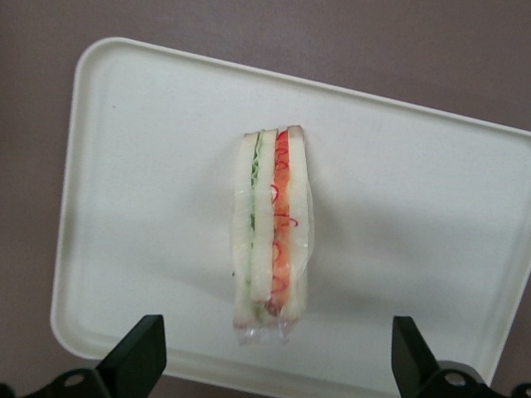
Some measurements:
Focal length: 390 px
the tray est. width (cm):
27.4
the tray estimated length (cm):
39.0
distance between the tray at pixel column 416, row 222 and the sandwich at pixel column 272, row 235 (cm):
13.0
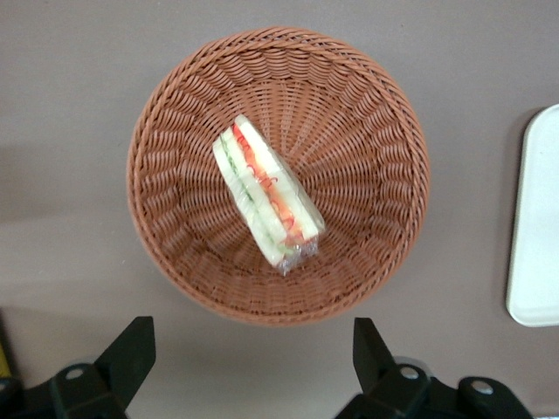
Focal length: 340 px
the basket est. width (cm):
29.1
